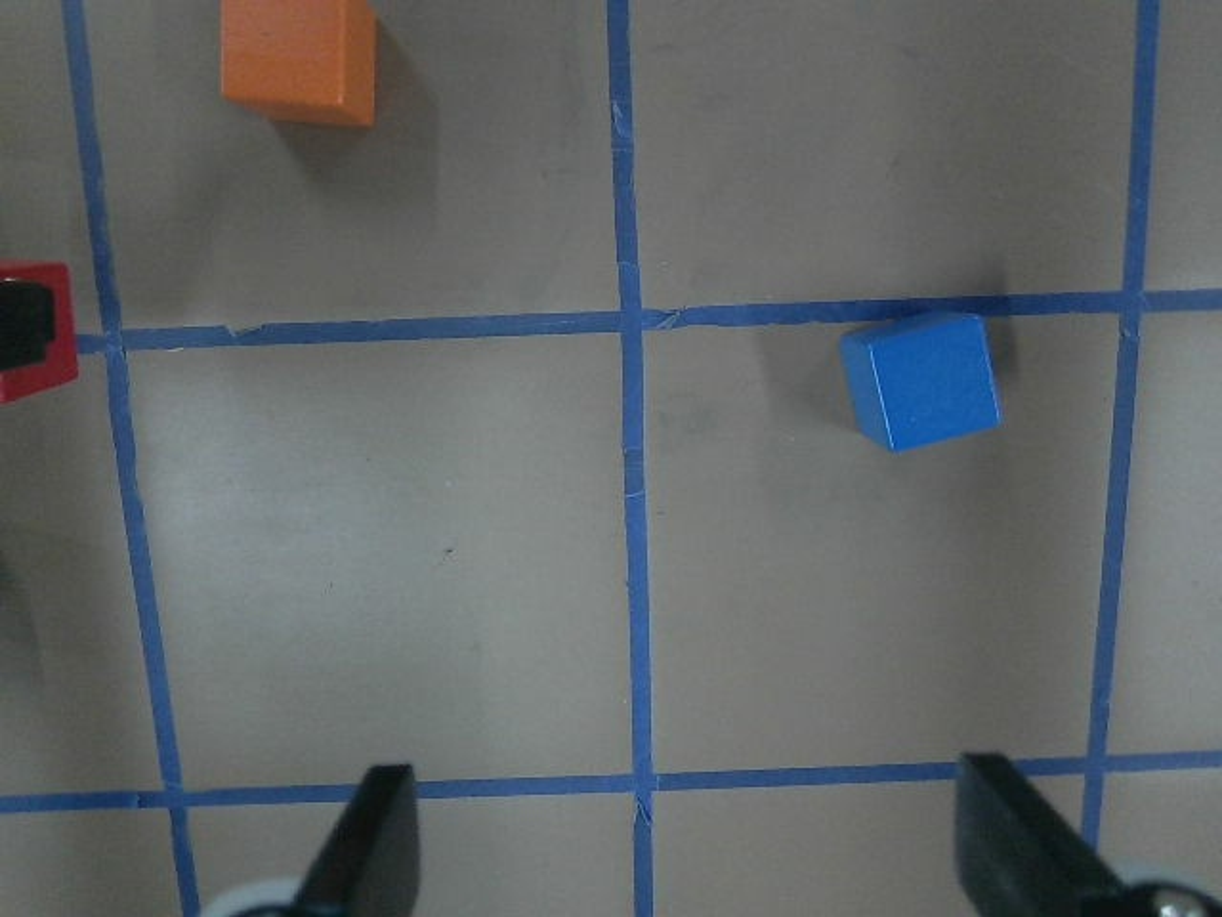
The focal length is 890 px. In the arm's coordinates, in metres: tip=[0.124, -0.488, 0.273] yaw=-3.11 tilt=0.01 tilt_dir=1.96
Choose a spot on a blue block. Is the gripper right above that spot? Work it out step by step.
Blue block: at (919, 371)
Where the gripper would land: (638, 506)
Error right in the image ≈ 0.118 m
Error up in the image ≈ 0.064 m
Image right, in the arm's axes = (cos(yaw), sin(yaw)) = (cos(-3.11), sin(-3.11)) = (-1.000, -0.032)
Image up, in the arm's axes = (-sin(yaw), cos(yaw)) = (0.032, -1.000)
Move = error right × image right + error up × image up = 0.118 × (-1.000, -0.032) + 0.064 × (0.032, -1.000) = (-0.116, -0.068) m
Goal = tip + move = (0.124, -0.488) + (-0.116, -0.068) = (0.008, -0.556) m
Length of the move = √((-0.116)² + (-0.068)²) = 0.134 m
Lined up (within 0.02 m)? 0.134 ≥ 0.02, so no
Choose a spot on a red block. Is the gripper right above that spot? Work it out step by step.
Red block: at (58, 371)
Where the gripper would land: (638, 506)
Error right in the image ≈ -0.238 m
Error up in the image ≈ 0.073 m
Image right, in the arm's axes = (cos(yaw), sin(yaw)) = (cos(-3.11), sin(-3.11)) = (-1.000, -0.032)
Image up, in the arm's axes = (-sin(yaw), cos(yaw)) = (0.032, -1.000)
Move = error right × image right + error up × image up = -0.238 × (-1.000, -0.032) + 0.073 × (0.032, -1.000) = (0.240, -0.065) m
Goal = tip + move = (0.124, -0.488) + (0.240, -0.065) = (0.364, -0.553) m
Length of the move = √(0.240² + (-0.065)²) = 0.249 m
Lined up (within 0.02 m)? 0.249 ≥ 0.02, so no
